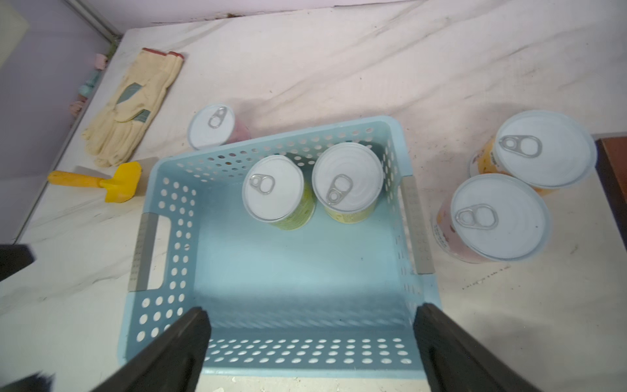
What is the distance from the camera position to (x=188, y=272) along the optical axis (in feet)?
0.971

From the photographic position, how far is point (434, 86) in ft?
1.029

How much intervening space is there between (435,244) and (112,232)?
1.612 feet

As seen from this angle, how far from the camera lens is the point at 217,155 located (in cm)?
27.0

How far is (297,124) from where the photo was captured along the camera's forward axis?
1.139ft

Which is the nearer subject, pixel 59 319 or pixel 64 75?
pixel 59 319

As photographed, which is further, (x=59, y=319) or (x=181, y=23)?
(x=181, y=23)

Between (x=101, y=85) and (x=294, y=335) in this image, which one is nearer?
(x=294, y=335)

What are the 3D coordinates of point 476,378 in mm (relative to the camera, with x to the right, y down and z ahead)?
(47, 49, 62)

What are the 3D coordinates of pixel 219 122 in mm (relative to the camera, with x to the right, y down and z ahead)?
(-125, -89, 306)

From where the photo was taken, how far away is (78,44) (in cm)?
53.4

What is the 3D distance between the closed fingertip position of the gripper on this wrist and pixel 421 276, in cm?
12.2

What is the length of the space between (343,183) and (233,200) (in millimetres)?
177

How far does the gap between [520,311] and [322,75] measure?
376mm

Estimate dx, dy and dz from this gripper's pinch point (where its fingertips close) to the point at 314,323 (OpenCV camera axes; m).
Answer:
(0.006, 0.093, 0.162)

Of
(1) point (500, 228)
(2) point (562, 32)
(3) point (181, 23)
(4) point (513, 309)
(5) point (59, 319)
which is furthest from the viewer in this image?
(3) point (181, 23)

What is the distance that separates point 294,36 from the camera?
1.331 ft

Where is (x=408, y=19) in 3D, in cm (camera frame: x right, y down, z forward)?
(16.1, -26.1, 35.8)

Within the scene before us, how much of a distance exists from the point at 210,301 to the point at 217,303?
0.011 meters

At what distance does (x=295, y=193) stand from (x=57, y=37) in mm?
697

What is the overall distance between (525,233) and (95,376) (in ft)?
1.743

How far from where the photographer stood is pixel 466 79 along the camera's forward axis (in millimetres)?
306

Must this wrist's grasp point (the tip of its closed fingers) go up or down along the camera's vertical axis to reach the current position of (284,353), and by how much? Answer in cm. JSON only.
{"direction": "down", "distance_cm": 9.1}

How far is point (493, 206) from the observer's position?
0.201 meters

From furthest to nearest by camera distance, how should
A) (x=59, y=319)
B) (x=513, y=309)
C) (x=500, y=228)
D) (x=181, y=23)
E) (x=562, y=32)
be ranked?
(x=181, y=23), (x=59, y=319), (x=562, y=32), (x=513, y=309), (x=500, y=228)

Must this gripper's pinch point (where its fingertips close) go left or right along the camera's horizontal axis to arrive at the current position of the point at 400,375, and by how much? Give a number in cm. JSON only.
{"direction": "right", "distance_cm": 6.6}

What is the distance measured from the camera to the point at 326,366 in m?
0.176
